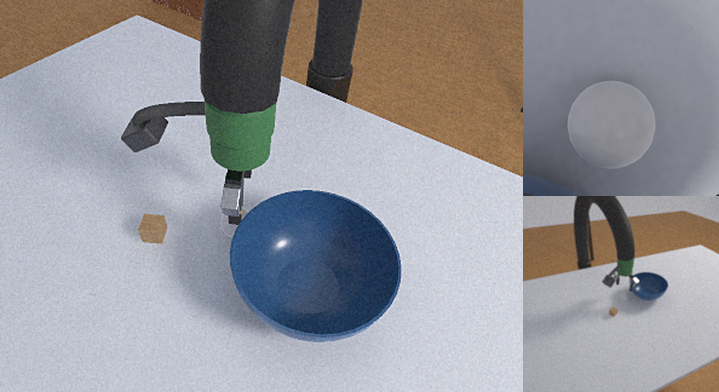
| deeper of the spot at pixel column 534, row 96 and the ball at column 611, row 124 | The spot at pixel column 534, row 96. |
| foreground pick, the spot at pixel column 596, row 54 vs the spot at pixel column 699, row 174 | The spot at pixel column 596, row 54. |
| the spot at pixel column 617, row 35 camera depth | 15.7 cm. |
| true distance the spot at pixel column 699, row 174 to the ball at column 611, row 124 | 9.4 cm. |
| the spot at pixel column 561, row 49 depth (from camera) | 16.1 cm. |
